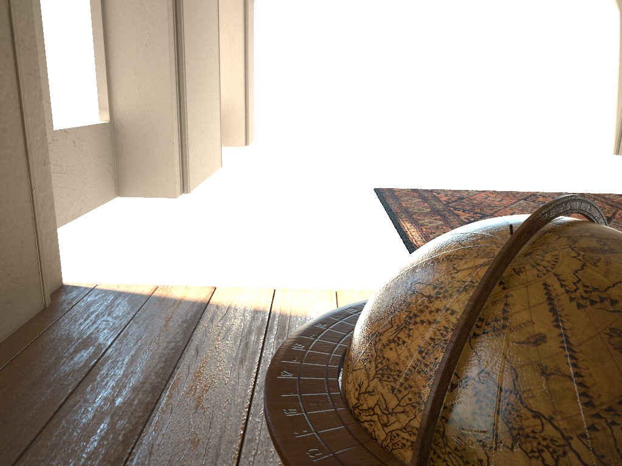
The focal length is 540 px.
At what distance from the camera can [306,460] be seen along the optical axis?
3.30 ft

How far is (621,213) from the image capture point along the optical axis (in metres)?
7.86

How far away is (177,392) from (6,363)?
3.77 feet

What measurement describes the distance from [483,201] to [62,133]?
6095mm

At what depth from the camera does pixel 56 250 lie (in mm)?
4473

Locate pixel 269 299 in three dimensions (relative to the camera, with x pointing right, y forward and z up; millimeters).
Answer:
(-335, 4398, -455)

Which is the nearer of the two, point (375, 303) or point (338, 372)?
point (375, 303)

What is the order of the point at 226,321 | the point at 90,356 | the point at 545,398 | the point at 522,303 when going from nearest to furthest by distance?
the point at 545,398
the point at 522,303
the point at 90,356
the point at 226,321

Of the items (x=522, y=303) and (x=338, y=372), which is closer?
(x=522, y=303)

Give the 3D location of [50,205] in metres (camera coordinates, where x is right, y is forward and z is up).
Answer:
(-2.11, 4.35, 0.31)

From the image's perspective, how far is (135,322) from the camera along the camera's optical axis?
391 cm

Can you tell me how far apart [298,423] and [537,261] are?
578 mm

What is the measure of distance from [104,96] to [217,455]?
6.68 meters

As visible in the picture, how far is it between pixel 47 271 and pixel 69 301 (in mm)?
324

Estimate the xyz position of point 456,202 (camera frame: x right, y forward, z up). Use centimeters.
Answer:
(226, 837, 63)

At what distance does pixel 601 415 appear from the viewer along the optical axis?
865 millimetres

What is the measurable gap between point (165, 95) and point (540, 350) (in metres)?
7.78

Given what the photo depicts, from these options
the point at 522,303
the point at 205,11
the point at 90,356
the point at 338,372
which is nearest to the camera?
the point at 522,303

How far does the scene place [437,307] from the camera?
3.47 ft

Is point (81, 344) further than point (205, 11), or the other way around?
point (205, 11)

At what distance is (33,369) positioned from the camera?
3223 mm

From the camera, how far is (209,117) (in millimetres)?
10287

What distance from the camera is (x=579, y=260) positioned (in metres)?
1.02
